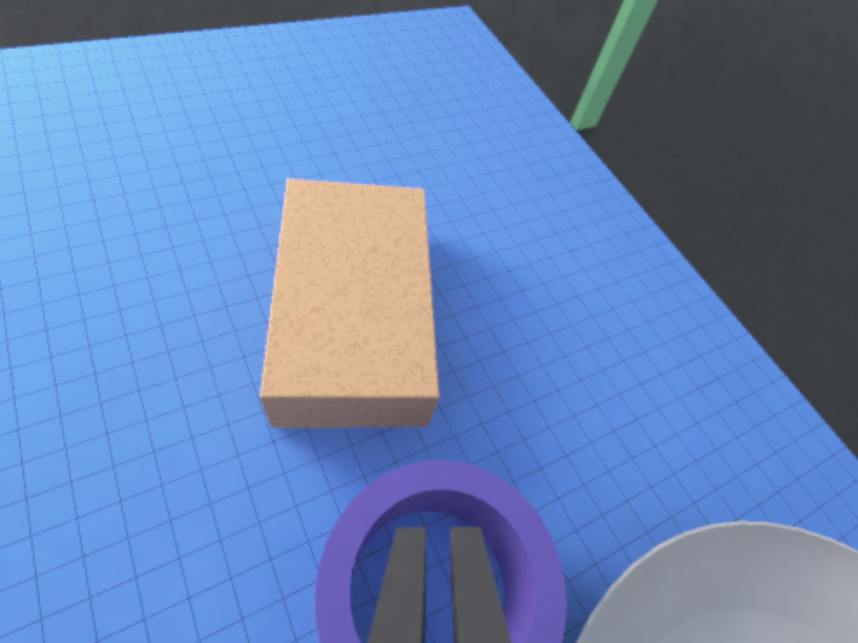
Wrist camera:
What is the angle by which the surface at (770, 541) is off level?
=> 46 degrees
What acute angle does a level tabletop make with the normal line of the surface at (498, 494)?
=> 89 degrees
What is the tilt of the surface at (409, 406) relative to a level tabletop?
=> 89 degrees
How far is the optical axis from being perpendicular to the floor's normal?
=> 57 degrees
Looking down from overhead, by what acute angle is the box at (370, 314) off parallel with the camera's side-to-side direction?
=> 87 degrees
